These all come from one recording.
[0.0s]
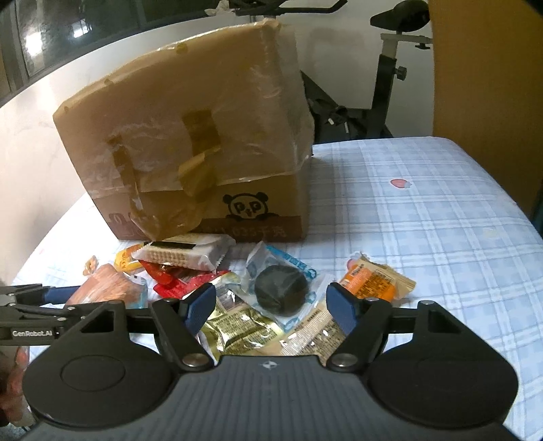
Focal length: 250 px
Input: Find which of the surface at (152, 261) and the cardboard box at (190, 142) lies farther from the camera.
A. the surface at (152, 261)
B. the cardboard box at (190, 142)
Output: A
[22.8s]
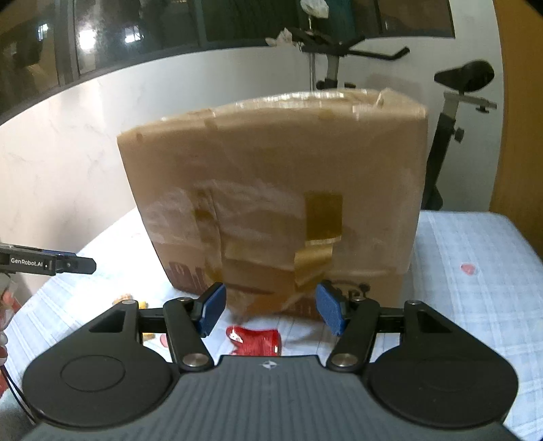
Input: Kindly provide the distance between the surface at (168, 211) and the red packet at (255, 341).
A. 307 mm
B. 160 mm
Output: B
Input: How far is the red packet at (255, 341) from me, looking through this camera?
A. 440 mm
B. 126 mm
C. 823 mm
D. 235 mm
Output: D
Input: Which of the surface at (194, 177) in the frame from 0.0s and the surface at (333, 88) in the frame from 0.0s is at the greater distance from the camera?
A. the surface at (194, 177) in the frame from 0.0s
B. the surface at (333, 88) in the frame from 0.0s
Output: B
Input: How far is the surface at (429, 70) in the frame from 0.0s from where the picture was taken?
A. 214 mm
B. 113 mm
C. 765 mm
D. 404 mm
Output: C
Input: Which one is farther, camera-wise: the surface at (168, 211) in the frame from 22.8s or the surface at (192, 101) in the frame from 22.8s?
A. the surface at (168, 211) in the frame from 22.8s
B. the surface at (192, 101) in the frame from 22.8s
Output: B
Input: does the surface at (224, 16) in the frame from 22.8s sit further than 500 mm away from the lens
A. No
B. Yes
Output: B
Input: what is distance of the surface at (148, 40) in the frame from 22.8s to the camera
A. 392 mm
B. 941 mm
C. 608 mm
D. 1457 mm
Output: B
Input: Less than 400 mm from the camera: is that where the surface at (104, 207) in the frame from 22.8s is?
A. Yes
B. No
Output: B
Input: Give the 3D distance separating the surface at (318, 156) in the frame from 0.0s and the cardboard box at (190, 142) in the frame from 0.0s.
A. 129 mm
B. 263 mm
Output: B
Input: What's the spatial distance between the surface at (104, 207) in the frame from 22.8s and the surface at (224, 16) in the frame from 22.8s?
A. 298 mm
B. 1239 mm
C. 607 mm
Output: B
